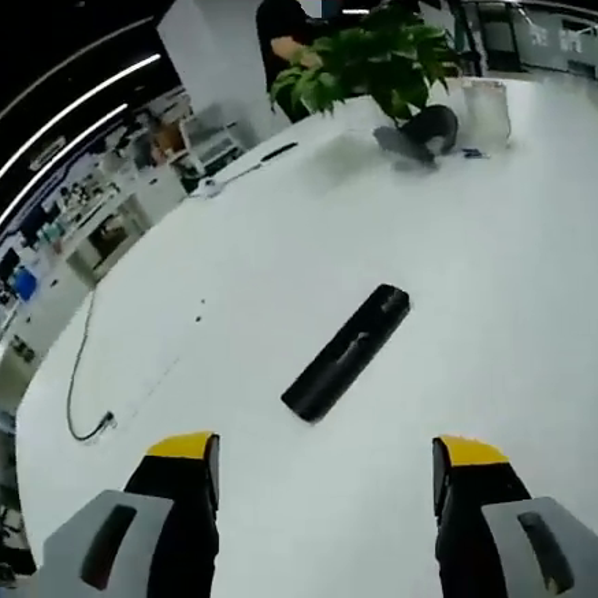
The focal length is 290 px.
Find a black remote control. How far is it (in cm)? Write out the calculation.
Location: (346, 352)
Opposite edges: (333, 338), (365, 366)
Size in pixels = sqrt((365 - 333)^2 + (366 - 338)^2) = 43 px
True size: about 3.9 cm
Distance from the camera = focal length * true size / size in pixels = 290 * 3.9 / 43 = 26.3 cm
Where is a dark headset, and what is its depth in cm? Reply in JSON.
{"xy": [420, 133], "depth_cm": 47.1}
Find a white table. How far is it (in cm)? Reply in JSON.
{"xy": [534, 283], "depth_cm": 23.8}
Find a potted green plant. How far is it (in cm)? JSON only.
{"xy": [377, 62], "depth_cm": 37.6}
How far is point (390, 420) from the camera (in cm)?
20.9
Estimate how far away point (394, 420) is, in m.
0.208
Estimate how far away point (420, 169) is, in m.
0.452
